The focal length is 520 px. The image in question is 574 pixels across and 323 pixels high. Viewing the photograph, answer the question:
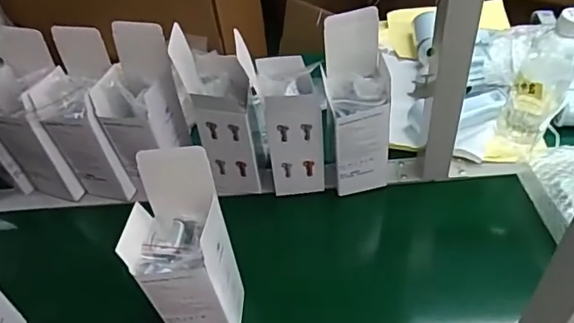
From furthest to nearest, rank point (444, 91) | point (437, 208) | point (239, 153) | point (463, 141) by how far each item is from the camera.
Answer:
point (437, 208)
point (463, 141)
point (239, 153)
point (444, 91)

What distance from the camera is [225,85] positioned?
670 mm

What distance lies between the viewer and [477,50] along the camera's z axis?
0.806m

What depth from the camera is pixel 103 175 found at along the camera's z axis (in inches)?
29.33

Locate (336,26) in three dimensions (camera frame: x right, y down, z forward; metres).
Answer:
(0.059, -0.160, 0.616)

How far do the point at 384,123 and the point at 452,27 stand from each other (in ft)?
0.463

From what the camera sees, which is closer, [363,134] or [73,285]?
[363,134]

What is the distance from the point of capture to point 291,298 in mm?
813

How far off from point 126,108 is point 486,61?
54.2 centimetres

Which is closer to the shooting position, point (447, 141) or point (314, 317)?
point (447, 141)

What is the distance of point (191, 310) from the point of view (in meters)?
0.557

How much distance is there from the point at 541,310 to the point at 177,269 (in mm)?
315

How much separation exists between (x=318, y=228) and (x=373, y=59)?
292 millimetres

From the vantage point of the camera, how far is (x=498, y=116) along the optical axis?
0.765 m

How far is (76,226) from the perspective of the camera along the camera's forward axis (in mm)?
928

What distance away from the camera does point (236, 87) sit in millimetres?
686

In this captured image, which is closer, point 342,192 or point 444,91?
point 444,91

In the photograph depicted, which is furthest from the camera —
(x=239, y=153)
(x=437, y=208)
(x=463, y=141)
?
(x=437, y=208)

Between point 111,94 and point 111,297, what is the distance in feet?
1.408

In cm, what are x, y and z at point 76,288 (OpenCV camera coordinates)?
(-37.7, 22.7, 92.7)

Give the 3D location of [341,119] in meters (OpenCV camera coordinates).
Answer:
(0.066, -0.051, 0.634)

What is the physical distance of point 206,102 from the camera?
0.631 m

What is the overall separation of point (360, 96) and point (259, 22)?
720mm
